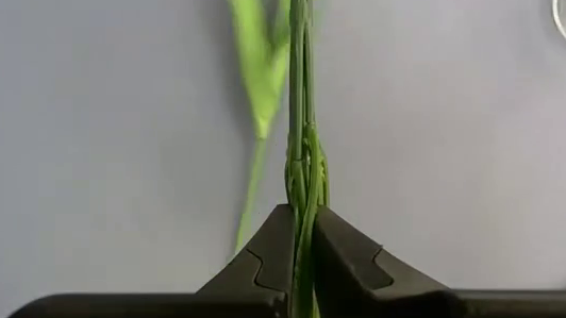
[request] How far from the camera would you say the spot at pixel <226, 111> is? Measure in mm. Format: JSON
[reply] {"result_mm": 211}
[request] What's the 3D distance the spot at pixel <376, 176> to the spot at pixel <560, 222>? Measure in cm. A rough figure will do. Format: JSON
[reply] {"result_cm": 14}
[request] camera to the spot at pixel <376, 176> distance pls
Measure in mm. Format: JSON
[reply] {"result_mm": 229}
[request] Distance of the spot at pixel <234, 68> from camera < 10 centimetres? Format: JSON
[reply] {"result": false}
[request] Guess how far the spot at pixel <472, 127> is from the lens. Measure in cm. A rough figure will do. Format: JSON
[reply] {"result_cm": 23}
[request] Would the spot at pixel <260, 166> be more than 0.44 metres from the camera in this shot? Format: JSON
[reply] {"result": false}
